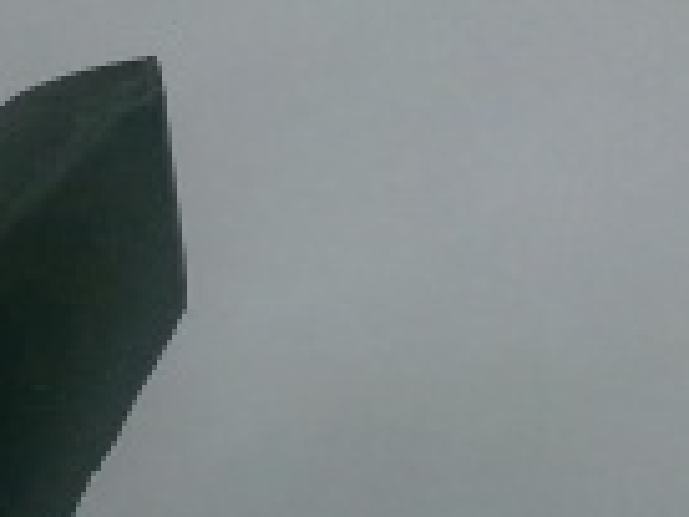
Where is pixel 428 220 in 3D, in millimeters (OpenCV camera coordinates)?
(20, -9, 259)

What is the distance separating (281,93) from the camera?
0.935ft

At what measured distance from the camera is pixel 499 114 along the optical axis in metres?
0.280

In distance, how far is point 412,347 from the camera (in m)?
0.239

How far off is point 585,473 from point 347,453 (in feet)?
0.156

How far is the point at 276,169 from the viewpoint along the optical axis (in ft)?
0.884

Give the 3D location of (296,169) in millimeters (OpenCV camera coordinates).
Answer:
(-11, -22, 269)

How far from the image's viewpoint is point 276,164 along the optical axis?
27.0 cm

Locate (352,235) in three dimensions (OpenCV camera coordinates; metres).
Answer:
(0.003, -0.005, 0.257)

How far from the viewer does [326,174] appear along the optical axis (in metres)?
0.269

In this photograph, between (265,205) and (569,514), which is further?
(265,205)

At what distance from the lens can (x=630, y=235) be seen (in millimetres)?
256

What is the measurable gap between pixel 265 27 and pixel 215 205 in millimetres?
62

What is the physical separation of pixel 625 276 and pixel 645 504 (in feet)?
0.184

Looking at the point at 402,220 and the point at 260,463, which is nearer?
the point at 260,463

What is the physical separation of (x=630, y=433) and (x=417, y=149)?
8.9 cm

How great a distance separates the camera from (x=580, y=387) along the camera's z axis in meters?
0.232

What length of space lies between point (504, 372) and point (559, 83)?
0.297 ft

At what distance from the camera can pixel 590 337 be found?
0.239 meters
